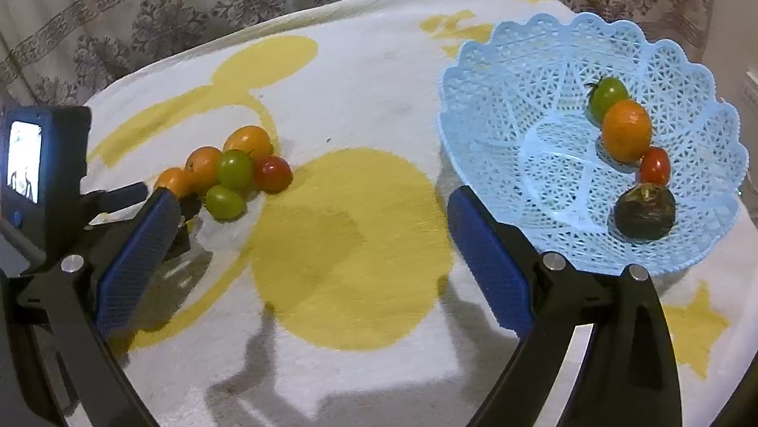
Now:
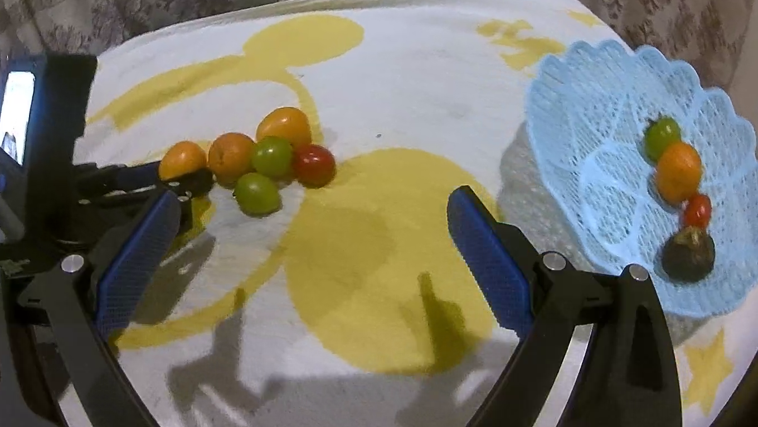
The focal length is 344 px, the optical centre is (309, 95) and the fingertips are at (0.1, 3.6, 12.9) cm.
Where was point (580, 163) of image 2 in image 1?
[519, 138]
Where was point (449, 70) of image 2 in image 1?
[394, 70]
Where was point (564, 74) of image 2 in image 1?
[491, 56]
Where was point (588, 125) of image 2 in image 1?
[526, 100]
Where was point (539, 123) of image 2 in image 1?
[463, 106]
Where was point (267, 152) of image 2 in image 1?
[229, 162]
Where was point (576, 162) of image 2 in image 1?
[514, 137]
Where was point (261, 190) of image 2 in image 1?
[227, 199]
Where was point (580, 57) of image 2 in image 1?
[508, 37]
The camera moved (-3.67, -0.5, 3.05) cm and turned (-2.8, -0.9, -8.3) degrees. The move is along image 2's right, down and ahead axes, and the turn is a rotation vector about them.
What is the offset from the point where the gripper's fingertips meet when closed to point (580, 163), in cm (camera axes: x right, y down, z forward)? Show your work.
In image 1: (519, 138)
Lens distortion: too large to triangulate
Estimated depth ≈ 17.4 cm
Right of the camera ≈ 18.2 cm
Down from the camera ≈ 4.6 cm
Offset = (right, down, depth) - fingertips = (18.2, 4.6, 17.4) - (0.1, 3.6, 12.9) = (18.1, 1.0, 4.5) cm
Between the fingers? no
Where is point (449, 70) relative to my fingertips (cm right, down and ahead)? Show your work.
In image 1: (394, 70)
Lens distortion: too large to triangulate
Estimated depth ≈ 29.5 cm
Right of the camera ≈ 12.7 cm
Down from the camera ≈ -2.3 cm
Offset = (right, down, depth) - fingertips = (12.7, -2.3, 29.5) - (0.1, 3.6, 12.9) = (12.6, -5.9, 16.6) cm
Between the fingers? no
